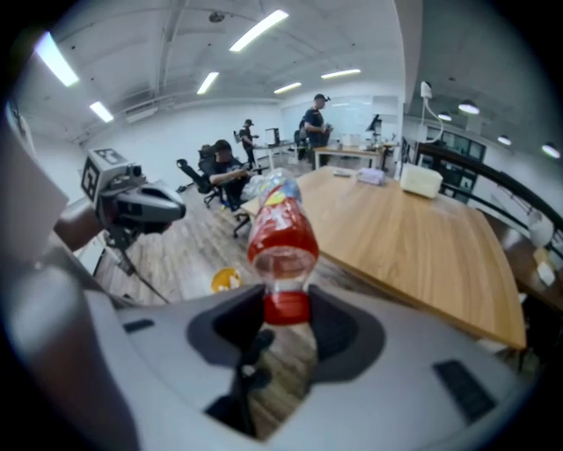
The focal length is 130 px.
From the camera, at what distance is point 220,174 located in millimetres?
1189

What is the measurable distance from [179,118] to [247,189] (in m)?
4.547

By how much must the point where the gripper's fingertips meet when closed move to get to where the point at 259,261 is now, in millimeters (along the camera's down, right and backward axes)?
(-19, -14, 0)

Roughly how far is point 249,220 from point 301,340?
1370 millimetres

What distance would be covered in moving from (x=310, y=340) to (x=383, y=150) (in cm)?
261.2

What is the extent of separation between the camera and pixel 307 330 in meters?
0.719

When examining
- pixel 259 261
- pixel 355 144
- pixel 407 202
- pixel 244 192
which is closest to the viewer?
pixel 259 261

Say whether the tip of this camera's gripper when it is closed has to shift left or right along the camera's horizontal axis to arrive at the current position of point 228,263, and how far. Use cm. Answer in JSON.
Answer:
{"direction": "left", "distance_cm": 57.5}

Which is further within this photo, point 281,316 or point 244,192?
point 244,192

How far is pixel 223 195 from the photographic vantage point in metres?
1.452

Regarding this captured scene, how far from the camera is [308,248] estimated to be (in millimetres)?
106

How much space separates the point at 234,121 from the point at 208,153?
414.2 cm

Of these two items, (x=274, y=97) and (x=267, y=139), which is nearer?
(x=267, y=139)

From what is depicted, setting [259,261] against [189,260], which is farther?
[189,260]

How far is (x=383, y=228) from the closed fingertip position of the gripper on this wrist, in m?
0.425

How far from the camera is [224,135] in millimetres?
4148

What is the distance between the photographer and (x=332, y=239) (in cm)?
37.3

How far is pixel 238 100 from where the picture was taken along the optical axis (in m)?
3.855

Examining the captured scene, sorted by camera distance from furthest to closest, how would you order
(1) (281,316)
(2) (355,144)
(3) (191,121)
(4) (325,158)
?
(3) (191,121) > (4) (325,158) > (2) (355,144) > (1) (281,316)

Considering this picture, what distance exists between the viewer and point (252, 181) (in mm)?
1310

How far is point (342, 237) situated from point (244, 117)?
599.7cm

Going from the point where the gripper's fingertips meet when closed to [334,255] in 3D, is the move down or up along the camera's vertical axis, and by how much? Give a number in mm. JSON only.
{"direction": "down", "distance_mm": 39}

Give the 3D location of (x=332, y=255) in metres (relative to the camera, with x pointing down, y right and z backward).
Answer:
(0.090, 0.125, -0.326)

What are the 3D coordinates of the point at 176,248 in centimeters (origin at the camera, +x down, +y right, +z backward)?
(40.4, -153.5, -154.1)

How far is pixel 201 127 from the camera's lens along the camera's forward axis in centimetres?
353.7

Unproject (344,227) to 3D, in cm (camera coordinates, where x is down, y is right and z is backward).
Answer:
(2.4, 19.2, -40.5)

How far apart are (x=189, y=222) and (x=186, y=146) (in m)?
3.251
